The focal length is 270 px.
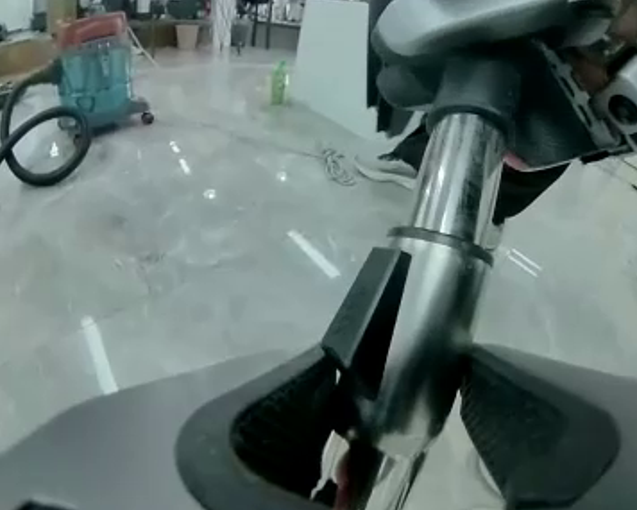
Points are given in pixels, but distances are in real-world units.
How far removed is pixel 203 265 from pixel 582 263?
3.727ft

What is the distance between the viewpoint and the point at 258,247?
0.620 m

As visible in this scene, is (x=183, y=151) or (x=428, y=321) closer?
(x=428, y=321)

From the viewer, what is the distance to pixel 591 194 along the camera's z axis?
1134mm

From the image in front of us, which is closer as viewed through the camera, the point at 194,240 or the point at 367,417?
the point at 367,417

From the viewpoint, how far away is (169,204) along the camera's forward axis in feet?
2.265

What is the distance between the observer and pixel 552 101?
90mm

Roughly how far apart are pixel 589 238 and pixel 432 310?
127.8cm

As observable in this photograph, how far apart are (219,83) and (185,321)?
63.64 inches

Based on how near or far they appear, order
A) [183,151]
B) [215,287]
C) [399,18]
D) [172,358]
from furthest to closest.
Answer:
[183,151], [215,287], [172,358], [399,18]

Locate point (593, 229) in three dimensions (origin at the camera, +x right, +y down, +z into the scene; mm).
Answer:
(1224, -71, 820)

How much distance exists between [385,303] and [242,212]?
0.666 meters

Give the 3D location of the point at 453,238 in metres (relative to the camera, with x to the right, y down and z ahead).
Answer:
(0.042, -0.004, 0.078)

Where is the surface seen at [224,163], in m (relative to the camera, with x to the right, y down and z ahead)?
(-0.309, -0.280, 0.852)

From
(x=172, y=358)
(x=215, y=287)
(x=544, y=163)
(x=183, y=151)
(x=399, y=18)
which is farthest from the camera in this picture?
(x=183, y=151)

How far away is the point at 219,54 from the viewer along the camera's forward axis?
2320 mm

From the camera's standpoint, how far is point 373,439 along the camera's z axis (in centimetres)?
8.3

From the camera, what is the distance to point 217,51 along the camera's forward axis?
8.131 feet

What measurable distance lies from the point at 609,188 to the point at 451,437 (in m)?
2.394

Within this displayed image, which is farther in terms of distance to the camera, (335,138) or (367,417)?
(335,138)

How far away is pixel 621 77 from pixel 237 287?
584mm

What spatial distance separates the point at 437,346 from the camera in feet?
0.253

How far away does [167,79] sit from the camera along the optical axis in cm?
150.5
